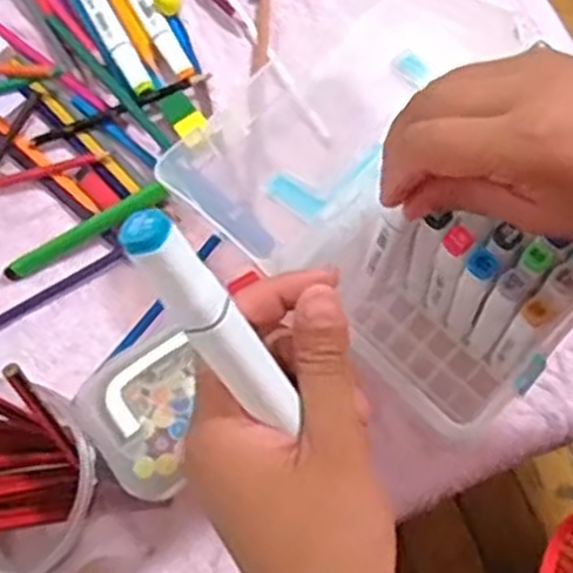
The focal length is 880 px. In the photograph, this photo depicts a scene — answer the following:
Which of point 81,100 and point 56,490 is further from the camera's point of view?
point 81,100

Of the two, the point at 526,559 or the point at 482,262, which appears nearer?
the point at 482,262

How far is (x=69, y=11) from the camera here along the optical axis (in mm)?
635

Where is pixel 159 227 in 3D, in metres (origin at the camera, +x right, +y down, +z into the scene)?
(-0.034, -0.017, 0.246)

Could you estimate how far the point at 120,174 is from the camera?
0.607 m

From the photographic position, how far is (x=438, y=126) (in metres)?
0.321

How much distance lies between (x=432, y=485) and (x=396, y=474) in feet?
0.076

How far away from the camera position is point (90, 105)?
0.622 m

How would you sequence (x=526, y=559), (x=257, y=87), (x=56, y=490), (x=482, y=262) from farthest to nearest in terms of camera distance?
(x=526, y=559), (x=257, y=87), (x=56, y=490), (x=482, y=262)

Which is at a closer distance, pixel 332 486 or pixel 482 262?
pixel 332 486

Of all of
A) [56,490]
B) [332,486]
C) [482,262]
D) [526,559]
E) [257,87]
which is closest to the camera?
[332,486]

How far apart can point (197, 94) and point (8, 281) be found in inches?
6.85

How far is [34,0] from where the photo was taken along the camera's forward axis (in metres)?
0.645

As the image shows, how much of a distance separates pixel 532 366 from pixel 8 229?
0.371m

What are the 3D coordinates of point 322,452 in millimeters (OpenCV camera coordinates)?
(13, 55, 298)

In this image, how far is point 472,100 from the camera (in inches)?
12.69

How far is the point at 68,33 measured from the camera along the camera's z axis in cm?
63.4

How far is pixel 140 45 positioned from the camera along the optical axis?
62.4cm

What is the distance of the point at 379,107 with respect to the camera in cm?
60.1

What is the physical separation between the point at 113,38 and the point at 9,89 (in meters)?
0.077

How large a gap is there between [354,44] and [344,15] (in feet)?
0.079

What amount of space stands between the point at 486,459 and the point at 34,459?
258mm

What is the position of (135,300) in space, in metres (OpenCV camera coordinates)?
(-0.097, 0.008, 0.594)
